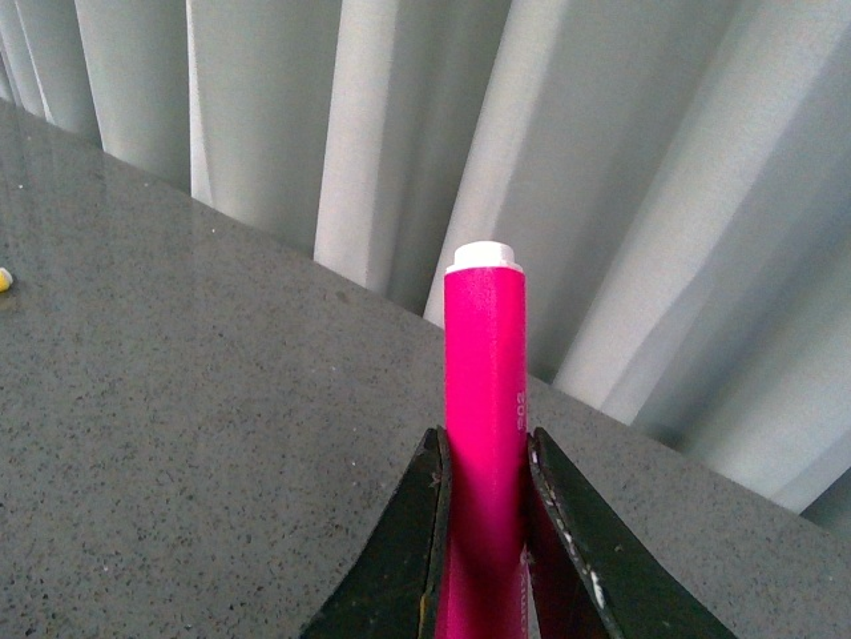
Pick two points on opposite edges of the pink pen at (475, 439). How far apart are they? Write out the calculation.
Actual size ≈ 1.3 cm
Edges: (448, 439), (524, 439)
Size in the image = 524 - 448 = 76 px
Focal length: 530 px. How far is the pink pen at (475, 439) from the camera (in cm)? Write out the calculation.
Distance = focal length × actual size / size in the image = 530 × 1.3 / 76 = 9.1 cm
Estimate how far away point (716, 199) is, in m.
0.296
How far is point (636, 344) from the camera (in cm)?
36.4
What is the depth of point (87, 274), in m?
0.398
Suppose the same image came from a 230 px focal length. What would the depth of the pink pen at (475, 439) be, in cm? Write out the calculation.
Distance = focal length × actual size / size in the image = 230 × 1.3 / 76 = 3.9 cm
